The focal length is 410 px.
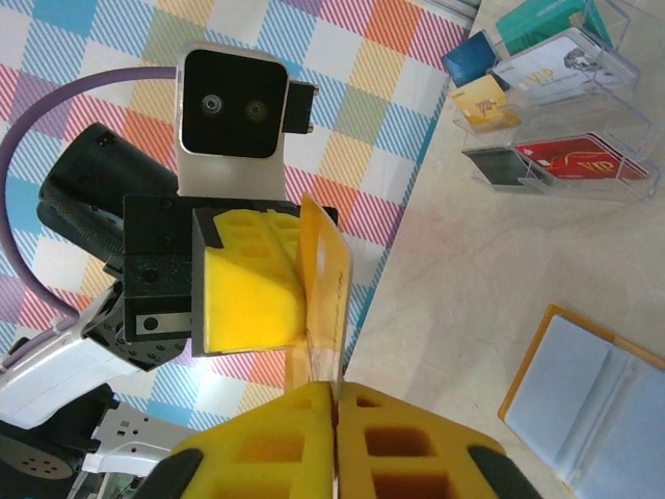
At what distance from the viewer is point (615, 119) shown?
0.945 ft

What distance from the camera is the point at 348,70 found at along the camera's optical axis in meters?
0.744

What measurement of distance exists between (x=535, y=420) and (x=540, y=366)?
4.0cm

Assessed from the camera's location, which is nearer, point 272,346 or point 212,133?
point 272,346

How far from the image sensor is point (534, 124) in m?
0.339

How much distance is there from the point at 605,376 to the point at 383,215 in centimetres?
57.1

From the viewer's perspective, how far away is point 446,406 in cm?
42.5

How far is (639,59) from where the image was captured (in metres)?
0.319

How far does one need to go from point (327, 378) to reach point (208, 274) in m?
0.053

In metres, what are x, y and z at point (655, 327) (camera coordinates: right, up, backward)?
(0.198, -0.047, -0.244)

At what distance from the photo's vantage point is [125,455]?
1.401 ft

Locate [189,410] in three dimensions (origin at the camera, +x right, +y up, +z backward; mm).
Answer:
(-277, -319, -814)

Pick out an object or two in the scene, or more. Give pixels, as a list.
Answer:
- clear rack (561,114)

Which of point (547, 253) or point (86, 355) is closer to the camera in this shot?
point (86, 355)

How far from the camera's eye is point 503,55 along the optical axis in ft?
1.114

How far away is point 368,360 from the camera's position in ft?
2.225

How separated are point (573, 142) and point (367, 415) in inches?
11.58

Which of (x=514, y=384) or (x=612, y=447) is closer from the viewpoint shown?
(x=612, y=447)
